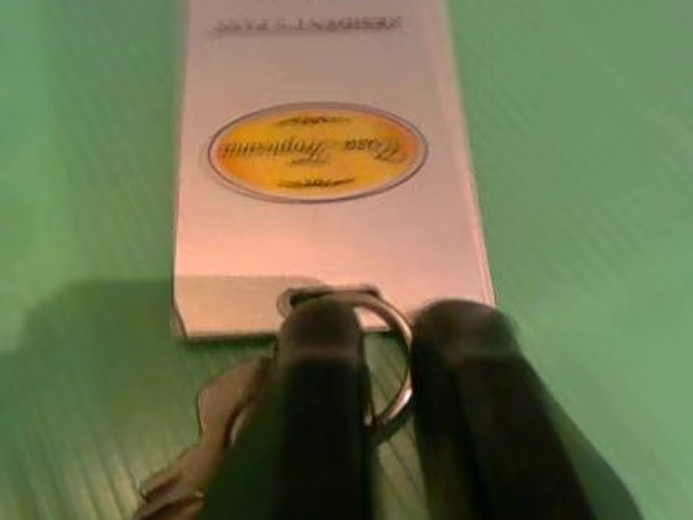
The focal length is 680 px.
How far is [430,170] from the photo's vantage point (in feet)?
0.37

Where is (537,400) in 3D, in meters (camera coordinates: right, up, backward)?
(0.022, -0.016, -0.078)

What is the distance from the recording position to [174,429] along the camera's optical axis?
97 mm

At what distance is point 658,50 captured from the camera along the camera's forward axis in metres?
0.13

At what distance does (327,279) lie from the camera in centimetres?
10.3

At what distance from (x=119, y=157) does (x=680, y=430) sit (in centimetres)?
10.1

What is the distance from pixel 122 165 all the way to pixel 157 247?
0.02 metres

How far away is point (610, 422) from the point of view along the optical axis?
10.1 centimetres

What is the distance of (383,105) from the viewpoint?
119mm

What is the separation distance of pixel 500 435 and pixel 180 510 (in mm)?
47

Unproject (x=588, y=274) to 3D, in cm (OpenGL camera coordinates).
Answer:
(3.9, -0.2, -11.1)

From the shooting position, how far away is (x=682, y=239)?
115 millimetres

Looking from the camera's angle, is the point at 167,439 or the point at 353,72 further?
the point at 353,72

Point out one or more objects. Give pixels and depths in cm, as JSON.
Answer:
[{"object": "silver tag", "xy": [317, 139], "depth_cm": 11.4}]

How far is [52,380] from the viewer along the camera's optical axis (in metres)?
0.10

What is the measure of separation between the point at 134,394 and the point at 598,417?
6.9 cm

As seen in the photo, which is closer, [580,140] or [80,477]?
[80,477]
